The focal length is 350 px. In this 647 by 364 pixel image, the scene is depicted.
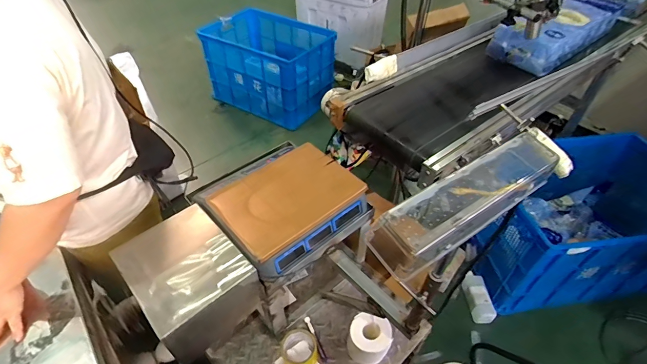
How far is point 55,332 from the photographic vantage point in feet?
2.219

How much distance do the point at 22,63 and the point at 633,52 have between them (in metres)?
1.867

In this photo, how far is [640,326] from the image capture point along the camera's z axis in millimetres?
1535

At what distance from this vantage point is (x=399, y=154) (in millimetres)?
975

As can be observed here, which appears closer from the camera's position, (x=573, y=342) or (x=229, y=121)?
(x=573, y=342)

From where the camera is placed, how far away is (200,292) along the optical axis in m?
0.666

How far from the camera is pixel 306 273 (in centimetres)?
112.4

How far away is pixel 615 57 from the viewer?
54.62 inches

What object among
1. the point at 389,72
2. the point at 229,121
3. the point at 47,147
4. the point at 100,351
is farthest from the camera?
the point at 229,121

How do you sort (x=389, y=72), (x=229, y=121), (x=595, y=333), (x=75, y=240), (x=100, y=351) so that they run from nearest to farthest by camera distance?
1. (x=100, y=351)
2. (x=75, y=240)
3. (x=389, y=72)
4. (x=595, y=333)
5. (x=229, y=121)

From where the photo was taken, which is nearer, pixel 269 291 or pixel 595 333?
pixel 269 291

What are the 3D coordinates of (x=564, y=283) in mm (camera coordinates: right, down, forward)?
(1081, 454, 1581)

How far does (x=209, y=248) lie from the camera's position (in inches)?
28.78

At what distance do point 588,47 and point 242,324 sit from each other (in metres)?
1.619

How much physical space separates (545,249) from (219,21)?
2409 mm

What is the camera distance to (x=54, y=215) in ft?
2.048

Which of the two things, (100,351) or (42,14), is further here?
(100,351)

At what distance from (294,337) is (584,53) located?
1509mm

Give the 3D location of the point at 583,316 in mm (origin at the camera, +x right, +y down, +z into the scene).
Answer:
(1204, 621, 1635)

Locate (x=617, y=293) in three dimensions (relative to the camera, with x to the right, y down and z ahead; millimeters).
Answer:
(1309, 497, 1571)

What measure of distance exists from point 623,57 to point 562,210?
29.95 inches

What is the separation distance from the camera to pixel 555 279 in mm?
1573

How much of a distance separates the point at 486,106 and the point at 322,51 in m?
1.762
